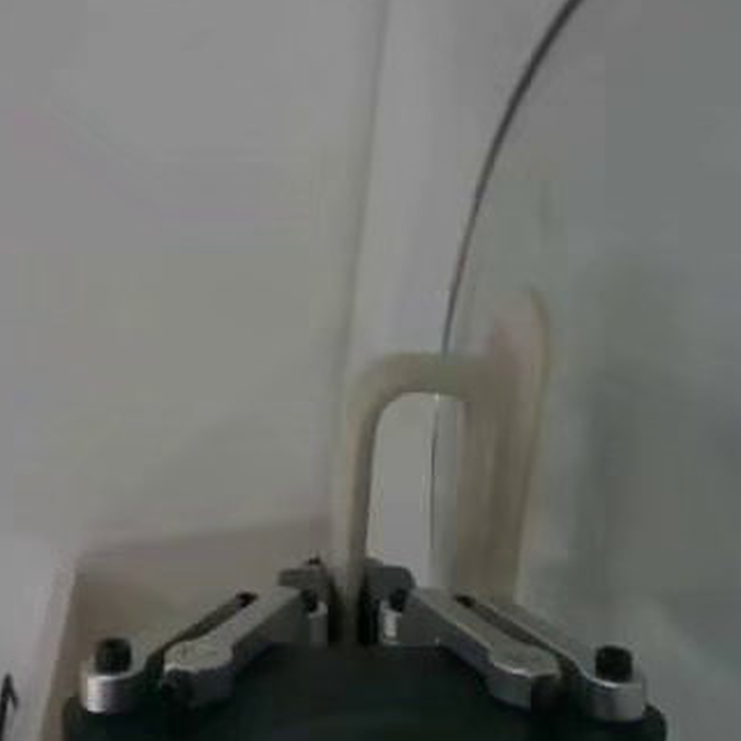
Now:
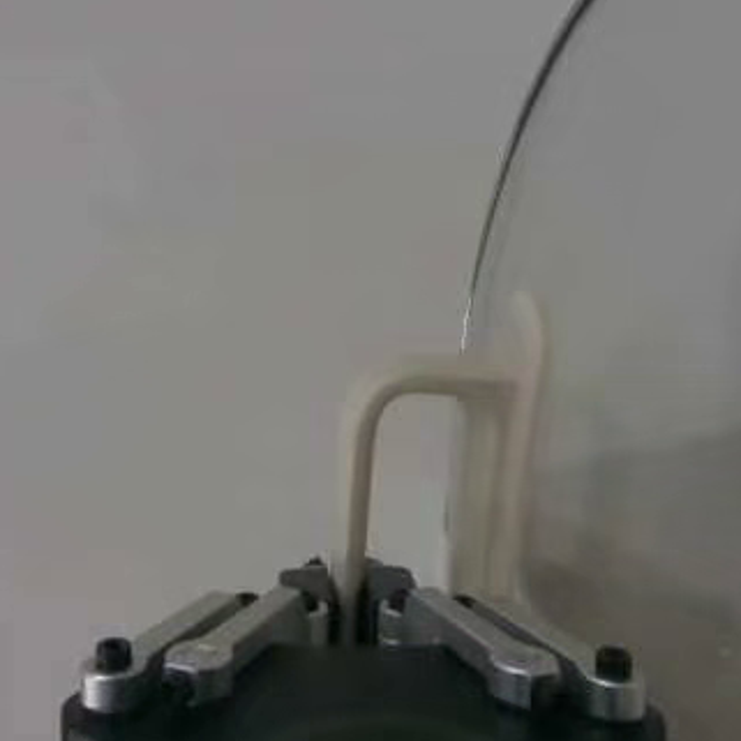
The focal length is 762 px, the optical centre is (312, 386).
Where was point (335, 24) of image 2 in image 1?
out of view
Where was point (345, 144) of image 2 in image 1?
out of view
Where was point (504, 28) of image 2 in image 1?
[60, 99]
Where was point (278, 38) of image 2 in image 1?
out of view
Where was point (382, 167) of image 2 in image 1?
out of view
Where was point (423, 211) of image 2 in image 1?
out of view
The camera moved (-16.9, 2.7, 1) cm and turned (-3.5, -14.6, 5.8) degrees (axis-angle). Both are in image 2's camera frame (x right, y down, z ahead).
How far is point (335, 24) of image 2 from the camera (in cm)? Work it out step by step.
In image 1: out of view, so can't triangulate
Depth ≈ 46.2 cm
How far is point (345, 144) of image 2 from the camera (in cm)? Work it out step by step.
In image 1: out of view, so can't triangulate
Depth ≈ 49.2 cm
